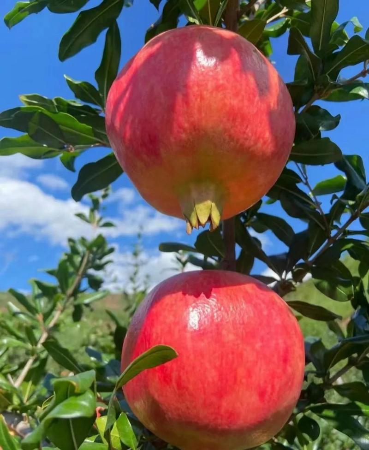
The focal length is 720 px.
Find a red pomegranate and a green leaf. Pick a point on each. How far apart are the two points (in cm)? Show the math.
Red pomegranate: at (201, 123), depth ≈ 34.1 cm
Green leaf: at (109, 61), depth ≈ 45.6 cm
Difference across the image ≈ 7.8 cm
Depth difference = 45.6 - 34.1 = 11.5 cm
Straight-line distance = √(difference across the image² + depth difference²) = √(7.8² + 11.5²) = 13.9 cm
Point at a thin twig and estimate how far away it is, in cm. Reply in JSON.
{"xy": [53, 320], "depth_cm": 71.9}
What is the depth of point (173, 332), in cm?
35.4
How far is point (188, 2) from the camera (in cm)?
40.7
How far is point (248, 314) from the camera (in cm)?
35.8
